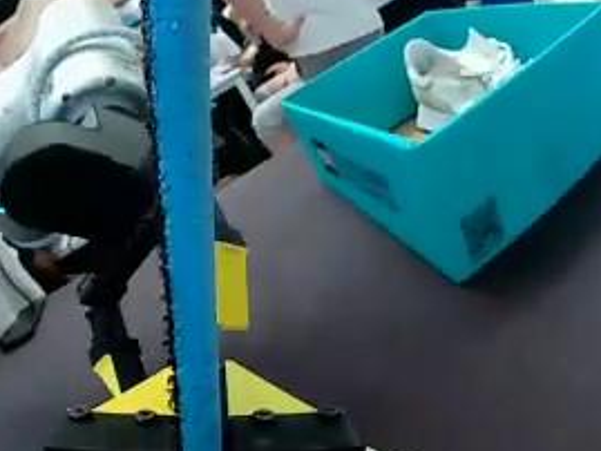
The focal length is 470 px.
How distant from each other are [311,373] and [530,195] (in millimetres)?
252

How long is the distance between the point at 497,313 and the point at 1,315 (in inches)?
35.30

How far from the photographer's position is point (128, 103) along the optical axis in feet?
1.036

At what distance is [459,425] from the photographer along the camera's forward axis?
0.292 meters

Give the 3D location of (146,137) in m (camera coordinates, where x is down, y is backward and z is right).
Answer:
(-0.059, -0.296, -0.101)

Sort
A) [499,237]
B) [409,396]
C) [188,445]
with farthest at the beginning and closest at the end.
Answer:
[499,237] → [409,396] → [188,445]

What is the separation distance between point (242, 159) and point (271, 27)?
4.515 ft

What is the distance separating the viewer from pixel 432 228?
392 millimetres

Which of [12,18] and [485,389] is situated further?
[12,18]

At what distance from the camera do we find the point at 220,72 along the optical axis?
259.7 cm

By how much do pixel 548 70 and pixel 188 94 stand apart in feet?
1.318

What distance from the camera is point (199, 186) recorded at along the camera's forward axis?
0.061m

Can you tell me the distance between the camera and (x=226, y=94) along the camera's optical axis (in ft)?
8.592

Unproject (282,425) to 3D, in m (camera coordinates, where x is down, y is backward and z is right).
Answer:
(0.038, -0.084, -0.002)

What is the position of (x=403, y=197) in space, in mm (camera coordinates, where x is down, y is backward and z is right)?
(-24, -411, 92)

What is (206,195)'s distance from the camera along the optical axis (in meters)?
0.062

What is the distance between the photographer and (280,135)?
2391 mm

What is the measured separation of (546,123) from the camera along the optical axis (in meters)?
0.375

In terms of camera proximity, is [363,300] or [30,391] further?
[30,391]

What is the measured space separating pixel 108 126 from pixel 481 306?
0.318 meters

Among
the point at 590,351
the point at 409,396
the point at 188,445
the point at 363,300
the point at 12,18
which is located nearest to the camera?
the point at 188,445

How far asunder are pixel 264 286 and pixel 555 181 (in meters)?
0.342

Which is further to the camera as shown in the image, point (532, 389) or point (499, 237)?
point (499, 237)
